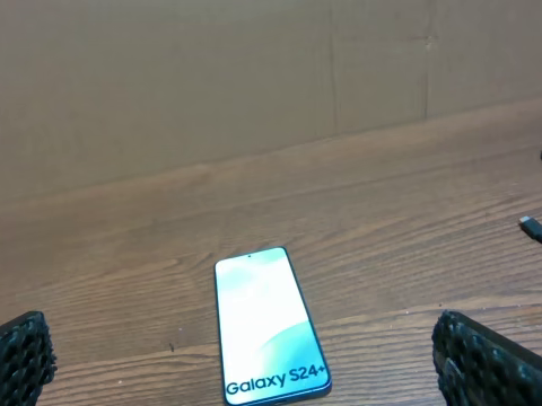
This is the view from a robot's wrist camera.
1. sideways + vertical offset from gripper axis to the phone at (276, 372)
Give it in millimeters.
31 millimeters right, 151 millimeters down
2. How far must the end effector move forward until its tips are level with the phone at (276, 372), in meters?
~0.111 meters
